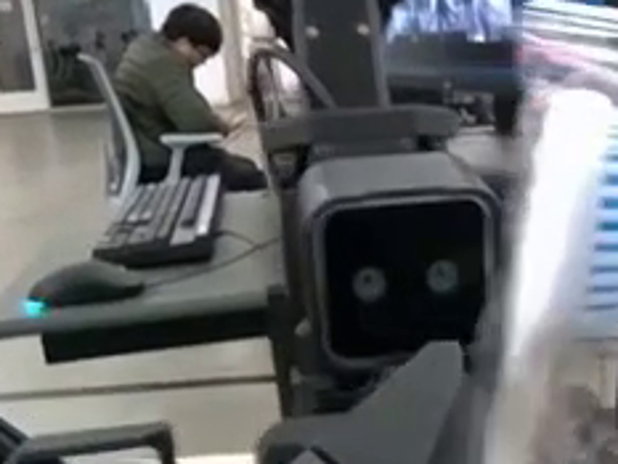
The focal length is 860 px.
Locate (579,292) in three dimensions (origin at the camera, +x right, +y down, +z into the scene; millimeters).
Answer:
(31, 7, 95)

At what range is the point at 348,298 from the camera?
214 mm

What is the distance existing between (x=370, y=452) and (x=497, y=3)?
961 millimetres

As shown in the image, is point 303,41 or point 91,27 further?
point 91,27

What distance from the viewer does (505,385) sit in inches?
3.93

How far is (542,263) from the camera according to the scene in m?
0.095

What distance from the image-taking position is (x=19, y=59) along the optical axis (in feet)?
17.760

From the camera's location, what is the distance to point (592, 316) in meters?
0.096

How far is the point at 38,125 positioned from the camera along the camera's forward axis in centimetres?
553.5

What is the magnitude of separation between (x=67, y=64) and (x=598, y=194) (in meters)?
5.579

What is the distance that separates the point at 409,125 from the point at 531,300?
0.185 m

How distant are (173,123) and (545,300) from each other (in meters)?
3.496

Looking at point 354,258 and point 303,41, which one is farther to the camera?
point 303,41

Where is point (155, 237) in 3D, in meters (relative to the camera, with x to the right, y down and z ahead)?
(-0.189, 0.007, 1.148)

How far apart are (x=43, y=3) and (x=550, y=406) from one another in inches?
221.96

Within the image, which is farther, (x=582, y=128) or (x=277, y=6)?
(x=277, y=6)

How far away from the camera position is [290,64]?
0.397 m

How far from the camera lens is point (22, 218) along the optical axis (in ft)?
15.130

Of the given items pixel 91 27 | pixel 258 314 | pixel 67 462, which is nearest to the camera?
pixel 67 462

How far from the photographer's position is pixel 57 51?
5.385m

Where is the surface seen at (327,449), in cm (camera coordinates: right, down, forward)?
(0.2, 1.9, 7.6)

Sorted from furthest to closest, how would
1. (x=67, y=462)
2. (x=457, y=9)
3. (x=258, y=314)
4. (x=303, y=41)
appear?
(x=457, y=9), (x=258, y=314), (x=303, y=41), (x=67, y=462)

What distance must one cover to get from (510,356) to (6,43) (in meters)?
5.700
